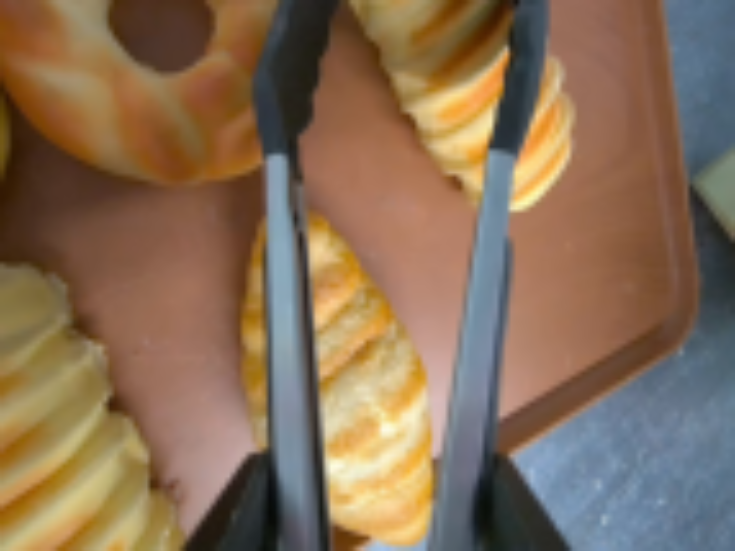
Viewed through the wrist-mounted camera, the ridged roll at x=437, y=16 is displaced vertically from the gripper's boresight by 8.4 centimetres up.
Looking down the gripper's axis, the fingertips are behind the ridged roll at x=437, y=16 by 10.4 centimetres.
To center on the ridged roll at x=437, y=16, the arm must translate right.
